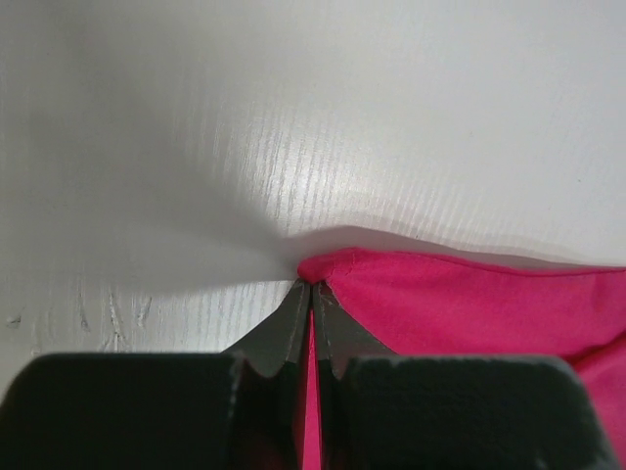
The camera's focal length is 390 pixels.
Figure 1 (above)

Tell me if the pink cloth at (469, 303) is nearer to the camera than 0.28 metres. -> yep
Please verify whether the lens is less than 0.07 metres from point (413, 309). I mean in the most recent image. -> nope
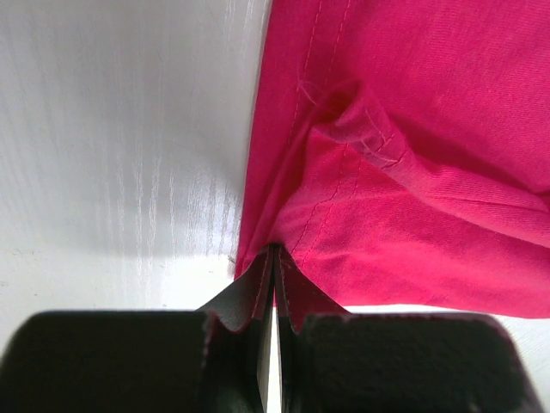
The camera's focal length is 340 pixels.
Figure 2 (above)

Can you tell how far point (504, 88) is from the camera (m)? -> Judging by eye, point (504, 88) is 0.105 metres from the camera.
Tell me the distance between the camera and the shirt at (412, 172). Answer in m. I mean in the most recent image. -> The shirt at (412, 172) lies at roughly 0.119 metres from the camera.
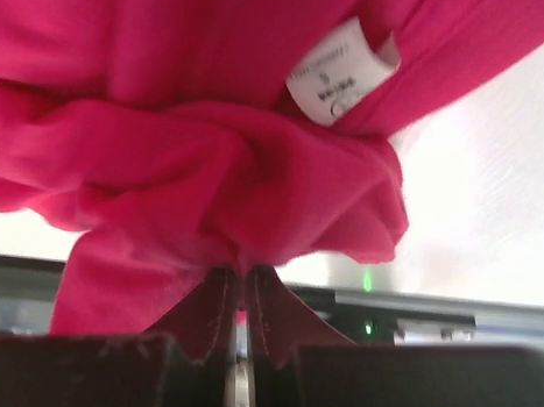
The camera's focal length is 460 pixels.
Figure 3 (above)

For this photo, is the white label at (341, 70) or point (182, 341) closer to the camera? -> In this photo, of the white label at (341, 70) and point (182, 341), the one closer to the camera is point (182, 341).
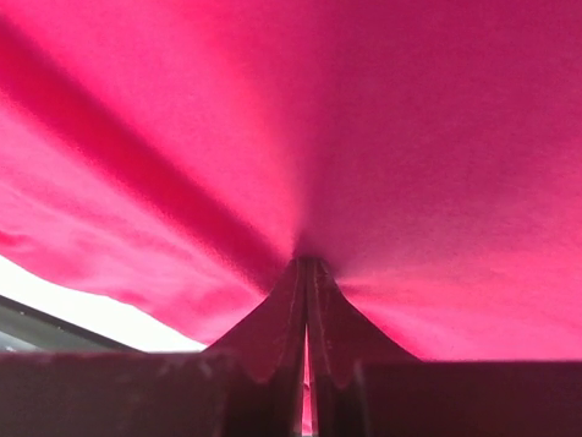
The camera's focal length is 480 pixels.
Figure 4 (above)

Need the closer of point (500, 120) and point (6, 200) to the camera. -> In the depth comparison of point (500, 120) and point (6, 200), the closer one is point (500, 120).
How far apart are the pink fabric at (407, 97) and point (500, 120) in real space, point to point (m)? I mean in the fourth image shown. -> As the crow flies, the pink fabric at (407, 97) to point (500, 120) is 0.019 metres.
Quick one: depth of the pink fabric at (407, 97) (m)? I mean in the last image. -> The pink fabric at (407, 97) sits 0.094 metres from the camera.
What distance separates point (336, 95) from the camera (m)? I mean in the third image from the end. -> Along the camera's viewing axis, point (336, 95) is 0.104 metres out.
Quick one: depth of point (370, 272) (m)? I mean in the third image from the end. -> Relative to the camera, point (370, 272) sits at a depth of 0.156 metres.
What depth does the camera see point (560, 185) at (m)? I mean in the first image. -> The camera is separated from point (560, 185) by 0.173 metres.
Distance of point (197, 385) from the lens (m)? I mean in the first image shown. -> The scene depth at point (197, 385) is 0.029 metres.
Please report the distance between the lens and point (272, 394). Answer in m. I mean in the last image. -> The z-distance from the camera to point (272, 394) is 0.044 metres.
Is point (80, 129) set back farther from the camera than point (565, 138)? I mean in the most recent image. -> yep
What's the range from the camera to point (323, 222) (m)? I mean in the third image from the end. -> Point (323, 222) lies at roughly 0.134 metres from the camera.
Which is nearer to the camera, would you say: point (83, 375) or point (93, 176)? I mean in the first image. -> Between point (83, 375) and point (93, 176), the one more in the foreground is point (83, 375).
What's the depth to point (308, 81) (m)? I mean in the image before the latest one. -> Point (308, 81) lies at roughly 0.106 metres from the camera.
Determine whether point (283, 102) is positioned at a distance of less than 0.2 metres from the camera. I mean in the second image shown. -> yep
